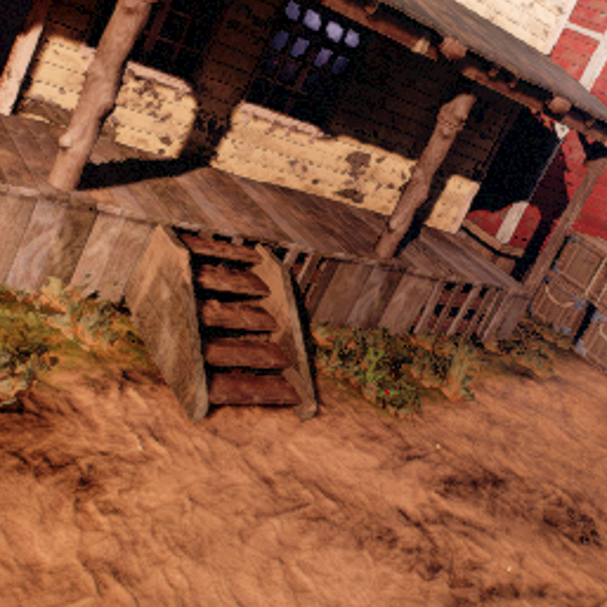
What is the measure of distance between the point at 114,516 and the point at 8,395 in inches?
48.8

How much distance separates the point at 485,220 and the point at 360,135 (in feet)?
14.2

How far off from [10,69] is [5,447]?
426cm

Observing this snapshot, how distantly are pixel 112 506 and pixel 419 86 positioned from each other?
7.31 m

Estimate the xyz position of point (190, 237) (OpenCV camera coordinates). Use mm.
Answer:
(-1073, -693, 7565)

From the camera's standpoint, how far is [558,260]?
13.5 metres

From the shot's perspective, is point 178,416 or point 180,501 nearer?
point 180,501

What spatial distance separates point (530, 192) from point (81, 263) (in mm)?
8551

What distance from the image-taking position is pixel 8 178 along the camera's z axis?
6.54m

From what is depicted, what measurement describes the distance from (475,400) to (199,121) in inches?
188

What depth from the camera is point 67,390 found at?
614cm

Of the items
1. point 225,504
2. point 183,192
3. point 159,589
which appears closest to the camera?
point 159,589

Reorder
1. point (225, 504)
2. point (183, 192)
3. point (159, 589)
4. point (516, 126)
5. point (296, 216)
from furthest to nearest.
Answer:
point (516, 126)
point (296, 216)
point (183, 192)
point (225, 504)
point (159, 589)

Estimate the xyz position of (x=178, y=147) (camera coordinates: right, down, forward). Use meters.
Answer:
(-1.47, -1.92, 9.16)

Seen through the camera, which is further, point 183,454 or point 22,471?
point 183,454

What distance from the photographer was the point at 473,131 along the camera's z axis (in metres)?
11.4

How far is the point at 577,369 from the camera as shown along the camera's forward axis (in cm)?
1218

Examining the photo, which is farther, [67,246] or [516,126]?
[516,126]

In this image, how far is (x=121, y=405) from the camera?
246 inches

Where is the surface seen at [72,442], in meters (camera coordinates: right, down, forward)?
(-1.56, 0.92, 5.65)

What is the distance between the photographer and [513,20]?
34.6 feet

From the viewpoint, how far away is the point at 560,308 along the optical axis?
13377mm

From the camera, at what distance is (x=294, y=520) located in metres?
5.88
